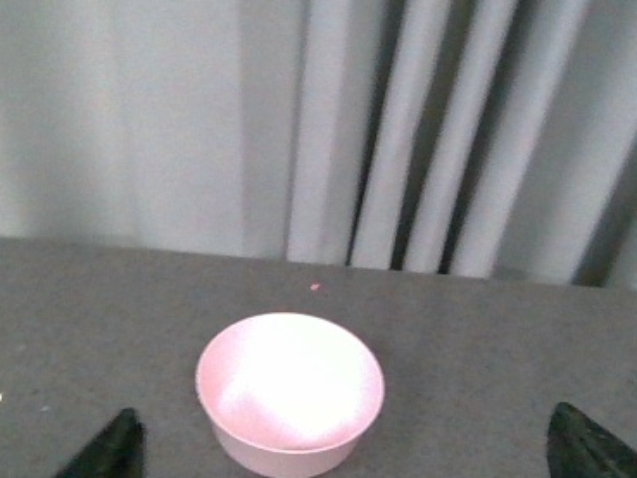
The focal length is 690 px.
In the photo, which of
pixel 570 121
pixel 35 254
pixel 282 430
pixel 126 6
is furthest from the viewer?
pixel 35 254

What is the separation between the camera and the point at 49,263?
0.589 m

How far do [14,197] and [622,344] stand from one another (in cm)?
53.5

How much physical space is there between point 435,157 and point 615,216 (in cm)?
19.2

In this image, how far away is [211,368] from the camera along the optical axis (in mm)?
453

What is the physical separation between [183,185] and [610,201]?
367 millimetres

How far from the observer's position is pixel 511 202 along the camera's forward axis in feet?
1.883

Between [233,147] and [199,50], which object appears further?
[233,147]

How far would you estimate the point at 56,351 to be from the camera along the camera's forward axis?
50.3cm

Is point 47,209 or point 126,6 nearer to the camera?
point 126,6

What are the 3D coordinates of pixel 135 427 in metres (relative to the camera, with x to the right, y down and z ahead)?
(-0.026, 0.026, 0.094)

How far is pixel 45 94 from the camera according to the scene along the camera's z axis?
1.795ft

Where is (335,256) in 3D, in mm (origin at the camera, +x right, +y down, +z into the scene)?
(15, 16, 627)

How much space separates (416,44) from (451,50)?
0.111 ft

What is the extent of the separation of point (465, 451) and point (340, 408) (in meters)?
0.088

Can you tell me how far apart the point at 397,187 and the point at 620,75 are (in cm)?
18.4

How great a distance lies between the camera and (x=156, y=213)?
0.609 meters

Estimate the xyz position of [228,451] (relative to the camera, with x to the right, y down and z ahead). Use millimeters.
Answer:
(-57, 134, 426)

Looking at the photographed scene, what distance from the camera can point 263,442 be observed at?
0.447 metres

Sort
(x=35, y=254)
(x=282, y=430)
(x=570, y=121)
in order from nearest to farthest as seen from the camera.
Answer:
(x=282, y=430), (x=570, y=121), (x=35, y=254)

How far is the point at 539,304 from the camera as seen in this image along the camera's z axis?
60.4 centimetres

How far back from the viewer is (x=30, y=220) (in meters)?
0.617

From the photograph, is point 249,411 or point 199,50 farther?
point 199,50
